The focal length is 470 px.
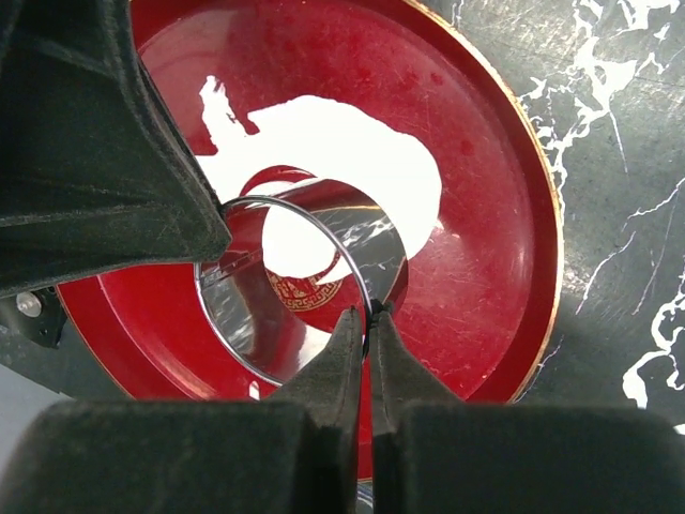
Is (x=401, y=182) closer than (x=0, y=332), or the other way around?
(x=401, y=182)

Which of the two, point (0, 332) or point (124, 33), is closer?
point (124, 33)

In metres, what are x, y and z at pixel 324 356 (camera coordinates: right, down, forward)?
(-0.004, 0.022, 0.103)

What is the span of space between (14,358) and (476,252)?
0.36 m

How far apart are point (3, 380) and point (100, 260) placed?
35.0 cm

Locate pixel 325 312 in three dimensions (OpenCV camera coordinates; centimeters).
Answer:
(-1.0, 3.4, 28.5)

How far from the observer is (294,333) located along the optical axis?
17.8 centimetres

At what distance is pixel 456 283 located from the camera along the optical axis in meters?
0.26

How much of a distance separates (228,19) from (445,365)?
0.745 feet

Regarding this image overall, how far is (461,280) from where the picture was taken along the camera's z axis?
0.26m

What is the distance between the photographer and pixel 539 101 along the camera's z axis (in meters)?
0.22

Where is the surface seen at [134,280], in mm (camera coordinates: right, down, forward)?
(-139, 16, 320)

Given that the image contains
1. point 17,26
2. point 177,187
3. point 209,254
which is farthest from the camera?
point 209,254

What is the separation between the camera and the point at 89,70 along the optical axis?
83mm

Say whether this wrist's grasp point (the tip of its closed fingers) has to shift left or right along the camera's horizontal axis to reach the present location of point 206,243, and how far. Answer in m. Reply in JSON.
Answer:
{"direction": "left", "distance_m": 0.044}

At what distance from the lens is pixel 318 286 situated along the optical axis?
0.28 metres

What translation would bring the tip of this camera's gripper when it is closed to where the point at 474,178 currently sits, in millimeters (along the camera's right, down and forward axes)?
(66, -60, 87)

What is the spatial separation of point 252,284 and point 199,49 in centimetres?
14.6

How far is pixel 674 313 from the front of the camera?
23.7 centimetres

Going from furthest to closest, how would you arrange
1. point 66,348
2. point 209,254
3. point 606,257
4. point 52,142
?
1. point 66,348
2. point 606,257
3. point 209,254
4. point 52,142

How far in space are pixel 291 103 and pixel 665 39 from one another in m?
0.18

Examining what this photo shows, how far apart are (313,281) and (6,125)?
0.20 m

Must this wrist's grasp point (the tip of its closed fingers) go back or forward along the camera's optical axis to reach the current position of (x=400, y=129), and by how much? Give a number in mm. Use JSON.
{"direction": "forward", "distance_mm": 89}

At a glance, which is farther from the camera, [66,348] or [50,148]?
[66,348]

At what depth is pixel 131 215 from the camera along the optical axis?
0.399 feet

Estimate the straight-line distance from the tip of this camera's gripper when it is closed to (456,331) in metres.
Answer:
0.14

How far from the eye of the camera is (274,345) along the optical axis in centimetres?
17.3
